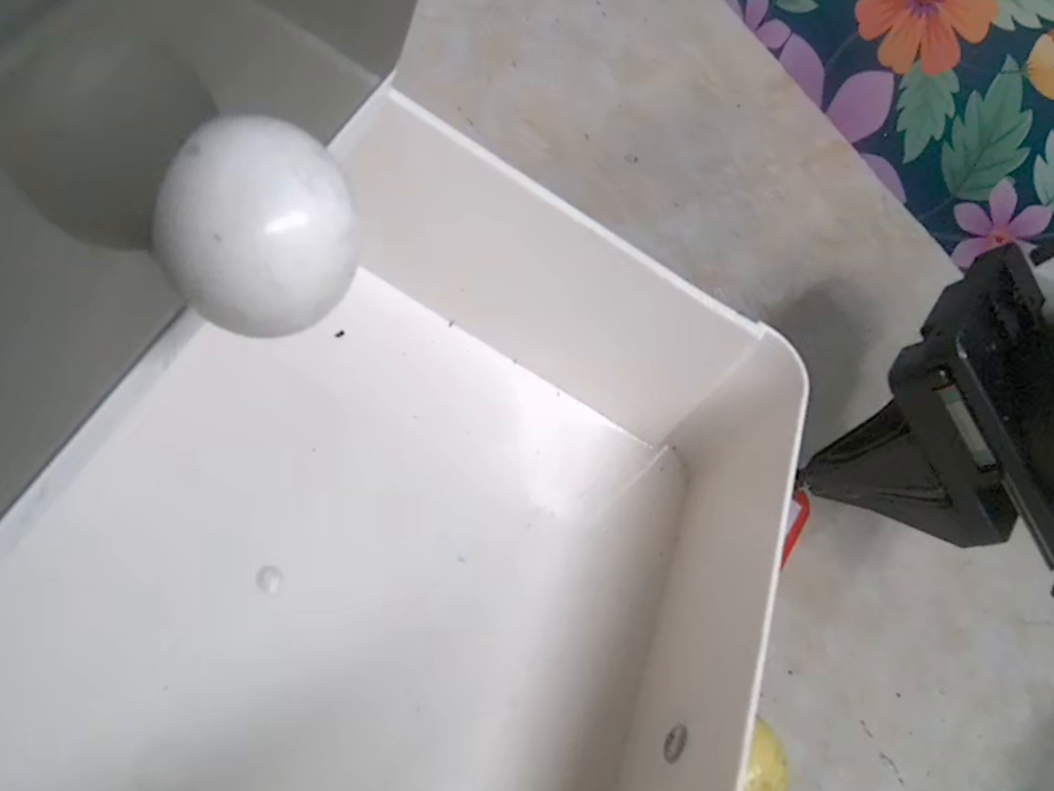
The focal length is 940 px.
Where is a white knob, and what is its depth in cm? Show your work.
Position in the image: (255, 198)
Edge pixels: (152, 226), (355, 226)
Span in pixels = 355 - 152 = 203 px
Real span: about 2.7 cm
Distance from the camera = focal length * real span / span in pixels = 940 * 2.7 / 203 = 12.5 cm
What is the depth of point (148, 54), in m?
0.119
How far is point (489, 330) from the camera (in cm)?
25.9
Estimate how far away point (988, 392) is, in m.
0.290
